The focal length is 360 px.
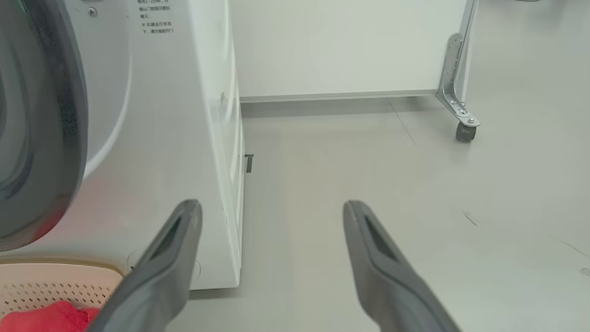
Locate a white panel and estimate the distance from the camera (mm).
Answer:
[362, 1], 886 mm

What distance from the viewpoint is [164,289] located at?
0.074 meters

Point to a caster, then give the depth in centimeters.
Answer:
(465,131), 94.4 centimeters

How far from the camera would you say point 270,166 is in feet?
2.849

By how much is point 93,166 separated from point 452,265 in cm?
56.8

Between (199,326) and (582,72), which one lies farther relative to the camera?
(582,72)

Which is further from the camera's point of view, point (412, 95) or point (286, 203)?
point (412, 95)

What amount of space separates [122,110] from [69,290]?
11.07 inches

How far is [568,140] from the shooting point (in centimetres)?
96.3

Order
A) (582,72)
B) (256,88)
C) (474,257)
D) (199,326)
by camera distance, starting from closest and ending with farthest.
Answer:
(199,326) < (474,257) < (256,88) < (582,72)

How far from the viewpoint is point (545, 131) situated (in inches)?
39.18

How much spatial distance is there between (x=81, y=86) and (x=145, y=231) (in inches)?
10.10

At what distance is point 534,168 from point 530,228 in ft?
0.707

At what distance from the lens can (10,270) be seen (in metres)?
0.442

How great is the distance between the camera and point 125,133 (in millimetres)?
369

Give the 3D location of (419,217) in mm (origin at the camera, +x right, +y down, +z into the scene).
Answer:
(239, 99, 730)

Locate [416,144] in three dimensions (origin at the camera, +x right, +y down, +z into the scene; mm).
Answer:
(299, -52, 948)

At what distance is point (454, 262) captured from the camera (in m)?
0.636

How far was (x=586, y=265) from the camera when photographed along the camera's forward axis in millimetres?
633
